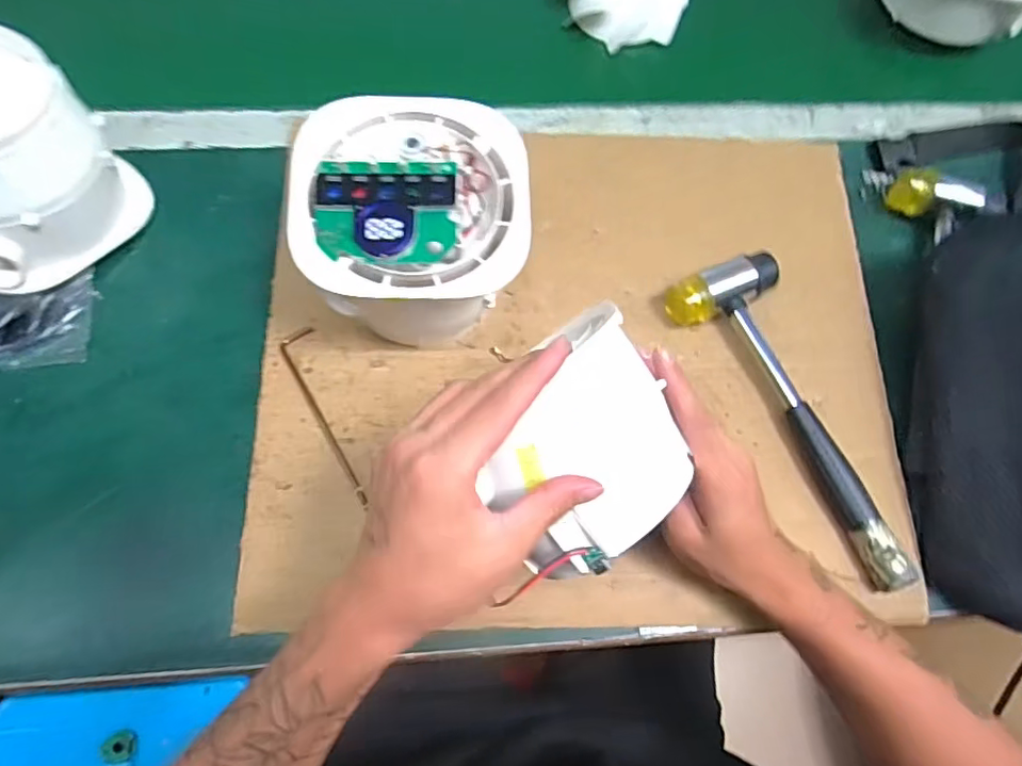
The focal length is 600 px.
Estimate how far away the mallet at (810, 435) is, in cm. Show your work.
Edges: (727, 260), (879, 591)
Physical size ≈ 25.0 cm
Apparent size = √((879 − 727)² + (591 − 260)²) = 364 px
Distance = focal length × physical size / apparent size = 600 × 25.0 / 364 = 41.2 cm
